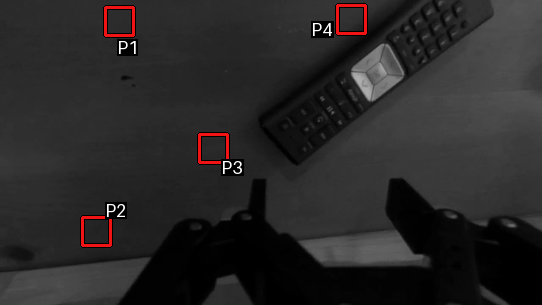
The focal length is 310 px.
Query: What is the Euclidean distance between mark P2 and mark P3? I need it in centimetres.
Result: 13.6 centimeters
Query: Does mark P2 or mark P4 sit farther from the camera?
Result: mark P2
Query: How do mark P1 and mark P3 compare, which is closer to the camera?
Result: mark P1
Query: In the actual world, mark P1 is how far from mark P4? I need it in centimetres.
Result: 17.0 centimeters
